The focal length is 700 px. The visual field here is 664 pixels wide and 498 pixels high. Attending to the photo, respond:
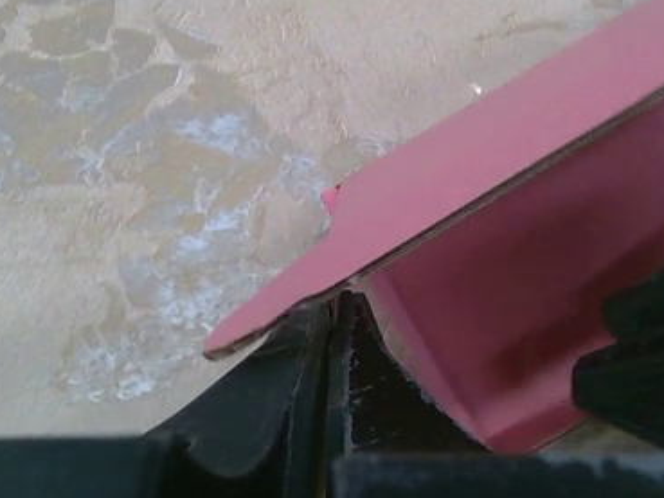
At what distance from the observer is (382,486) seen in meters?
0.033

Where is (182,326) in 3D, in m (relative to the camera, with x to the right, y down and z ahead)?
(-0.042, 0.021, 0.202)

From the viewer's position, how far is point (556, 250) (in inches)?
8.15

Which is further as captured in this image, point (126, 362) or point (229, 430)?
point (126, 362)

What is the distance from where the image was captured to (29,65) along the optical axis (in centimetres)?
23.2

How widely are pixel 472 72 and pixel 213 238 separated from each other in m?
0.102

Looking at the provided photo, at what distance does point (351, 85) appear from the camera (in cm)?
23.0

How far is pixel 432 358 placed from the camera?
0.203 meters

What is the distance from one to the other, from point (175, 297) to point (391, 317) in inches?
2.45

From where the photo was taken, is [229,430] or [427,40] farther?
[427,40]

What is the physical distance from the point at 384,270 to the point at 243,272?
41mm

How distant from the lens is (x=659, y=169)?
0.682 feet

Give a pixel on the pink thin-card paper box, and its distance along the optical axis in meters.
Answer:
[582,234], 0.207 meters

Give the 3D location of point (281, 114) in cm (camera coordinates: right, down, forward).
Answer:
(-1.6, -4.4, 22.6)

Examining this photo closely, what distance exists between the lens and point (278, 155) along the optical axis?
0.725 feet

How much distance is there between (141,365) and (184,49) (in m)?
0.105

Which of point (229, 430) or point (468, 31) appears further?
point (468, 31)

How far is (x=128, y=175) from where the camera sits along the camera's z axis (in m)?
0.218
